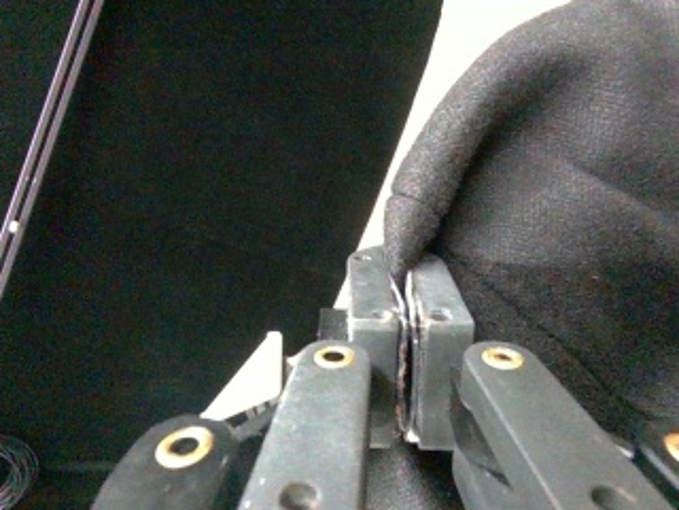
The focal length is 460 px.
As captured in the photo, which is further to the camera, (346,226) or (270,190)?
(346,226)

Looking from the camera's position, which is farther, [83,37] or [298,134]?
[298,134]

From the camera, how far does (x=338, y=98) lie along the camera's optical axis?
1.184 meters

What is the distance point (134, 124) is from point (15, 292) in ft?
1.477

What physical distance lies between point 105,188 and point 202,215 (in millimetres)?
220

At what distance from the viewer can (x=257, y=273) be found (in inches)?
49.34

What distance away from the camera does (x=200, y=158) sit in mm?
1092

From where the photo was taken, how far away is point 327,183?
1247 mm

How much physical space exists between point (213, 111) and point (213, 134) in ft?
0.173

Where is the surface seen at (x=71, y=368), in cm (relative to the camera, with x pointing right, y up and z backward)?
(-65.8, -27.9, -114.3)

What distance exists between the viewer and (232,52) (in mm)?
1049

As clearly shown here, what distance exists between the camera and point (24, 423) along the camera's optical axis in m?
1.144

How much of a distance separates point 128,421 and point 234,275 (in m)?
0.500

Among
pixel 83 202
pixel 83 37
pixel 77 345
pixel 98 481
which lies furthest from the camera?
pixel 98 481

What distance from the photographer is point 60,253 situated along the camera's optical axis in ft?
3.387

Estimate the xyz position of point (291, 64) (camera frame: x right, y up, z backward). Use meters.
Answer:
(-0.114, 0.458, -1.111)

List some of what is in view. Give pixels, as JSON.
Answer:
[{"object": "dark fabric", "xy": [627, 192]}]

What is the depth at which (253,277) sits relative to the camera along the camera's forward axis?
4.109 feet
